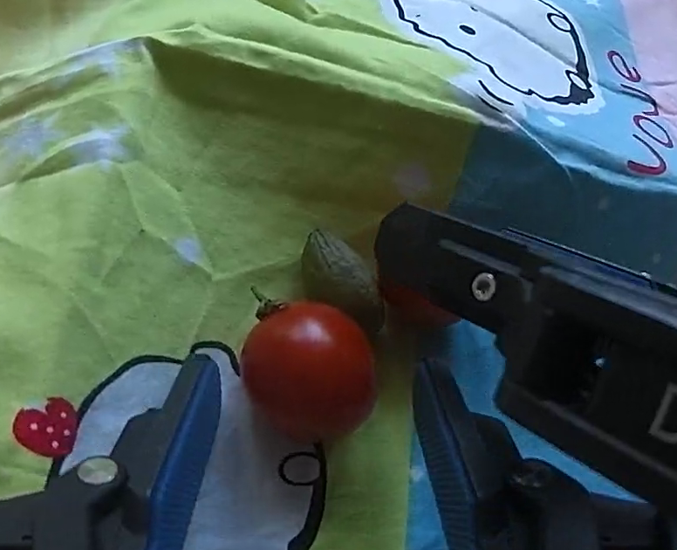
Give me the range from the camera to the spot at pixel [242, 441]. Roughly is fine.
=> 5 in
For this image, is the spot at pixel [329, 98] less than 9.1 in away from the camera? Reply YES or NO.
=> YES
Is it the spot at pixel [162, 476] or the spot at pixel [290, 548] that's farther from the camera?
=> the spot at pixel [290, 548]
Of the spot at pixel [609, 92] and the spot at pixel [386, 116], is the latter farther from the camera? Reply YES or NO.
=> NO
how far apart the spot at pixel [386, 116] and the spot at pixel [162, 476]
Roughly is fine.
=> 4 in
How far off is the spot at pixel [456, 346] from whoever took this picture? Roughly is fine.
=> 6 in
